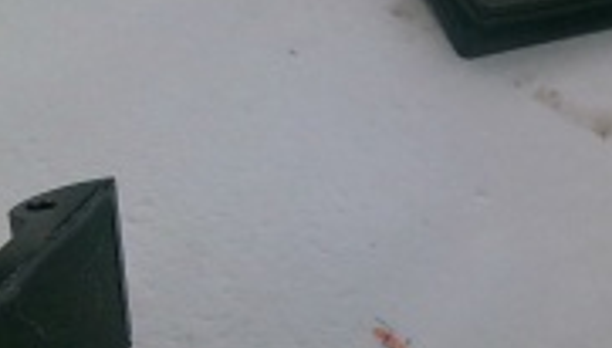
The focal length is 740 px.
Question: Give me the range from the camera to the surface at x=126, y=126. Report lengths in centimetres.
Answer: 19.1 centimetres

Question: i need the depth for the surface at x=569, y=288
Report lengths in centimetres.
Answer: 16.9 centimetres

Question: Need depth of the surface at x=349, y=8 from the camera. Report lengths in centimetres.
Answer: 22.6 centimetres

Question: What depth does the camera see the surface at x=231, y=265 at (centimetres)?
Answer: 16.8 centimetres

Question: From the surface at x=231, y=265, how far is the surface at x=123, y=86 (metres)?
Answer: 0.064 metres

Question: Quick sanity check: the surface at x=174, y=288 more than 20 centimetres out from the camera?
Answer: No

